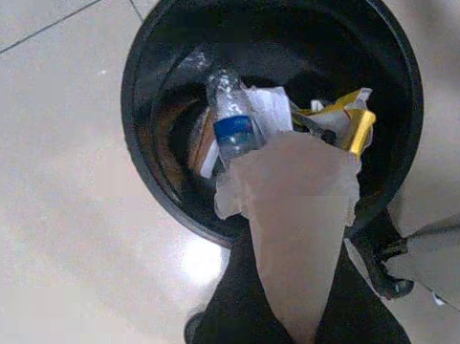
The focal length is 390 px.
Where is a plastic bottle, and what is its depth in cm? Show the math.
Pixel: (236, 134)
Endpoints: (216, 120), (252, 109)
Size in the image = sqrt((252 - 216)^2 + (120 - 109)^2) = 38 px
True size ≈ 4.6 cm
Depth = focal length * true size / size in the image = 390 * 4.6 / 38 = 47.2 cm
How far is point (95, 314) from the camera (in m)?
0.57
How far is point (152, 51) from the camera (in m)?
0.33
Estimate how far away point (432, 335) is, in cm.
56.8
